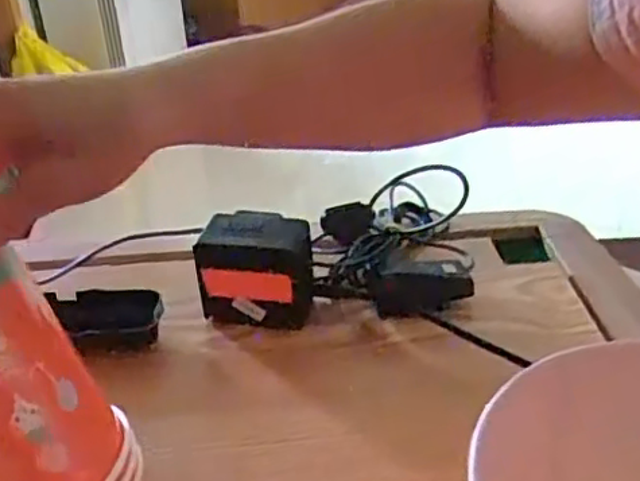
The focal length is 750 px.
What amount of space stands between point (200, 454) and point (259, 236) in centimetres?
16.6

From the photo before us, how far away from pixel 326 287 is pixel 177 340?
0.383ft

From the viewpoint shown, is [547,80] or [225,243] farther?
[225,243]

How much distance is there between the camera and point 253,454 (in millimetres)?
454

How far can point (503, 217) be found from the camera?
696 millimetres

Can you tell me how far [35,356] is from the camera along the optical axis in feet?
1.079

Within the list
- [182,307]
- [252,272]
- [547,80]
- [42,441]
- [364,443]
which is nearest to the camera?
[42,441]

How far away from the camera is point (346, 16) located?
394 mm

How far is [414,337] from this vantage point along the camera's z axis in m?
0.537

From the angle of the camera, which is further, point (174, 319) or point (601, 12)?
point (174, 319)

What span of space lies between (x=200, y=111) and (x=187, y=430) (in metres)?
0.212

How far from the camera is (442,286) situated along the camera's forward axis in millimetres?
568

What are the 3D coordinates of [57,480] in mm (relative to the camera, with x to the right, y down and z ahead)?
(-116, 106, 321)

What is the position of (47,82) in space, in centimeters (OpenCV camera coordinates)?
(-11.5, -6.7, 31.4)

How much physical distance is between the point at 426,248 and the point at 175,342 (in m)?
0.219

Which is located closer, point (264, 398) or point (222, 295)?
point (264, 398)

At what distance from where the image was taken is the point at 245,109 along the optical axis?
14.98 inches

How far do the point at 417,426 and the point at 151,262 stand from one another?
283 millimetres

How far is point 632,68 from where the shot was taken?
0.348 meters

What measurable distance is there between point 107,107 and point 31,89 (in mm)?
35

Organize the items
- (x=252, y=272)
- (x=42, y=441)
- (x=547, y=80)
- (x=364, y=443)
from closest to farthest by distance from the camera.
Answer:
1. (x=42, y=441)
2. (x=547, y=80)
3. (x=364, y=443)
4. (x=252, y=272)

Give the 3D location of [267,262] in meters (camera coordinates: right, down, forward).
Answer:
(-0.038, 0.016, 0.543)

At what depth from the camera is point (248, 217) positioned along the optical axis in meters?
0.552
